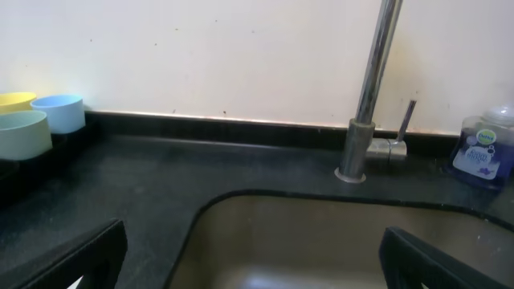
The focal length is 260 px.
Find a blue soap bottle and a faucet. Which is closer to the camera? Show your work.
Blue soap bottle: pixel (485, 152), depth ≈ 40.1 cm
Faucet: pixel (371, 88), depth ≈ 35.6 cm
Compare the depths: 35.6 < 40.1
Answer: faucet
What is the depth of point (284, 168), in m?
0.444
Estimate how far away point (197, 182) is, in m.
0.396
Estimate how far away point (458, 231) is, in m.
0.359
